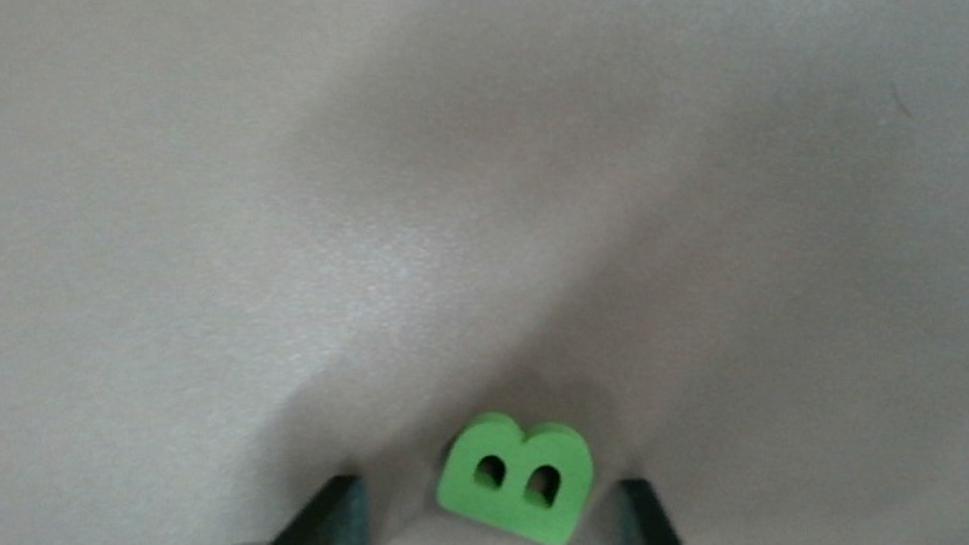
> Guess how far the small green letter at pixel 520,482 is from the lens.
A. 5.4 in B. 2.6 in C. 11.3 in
A.
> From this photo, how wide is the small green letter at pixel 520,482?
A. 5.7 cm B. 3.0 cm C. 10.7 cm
B.
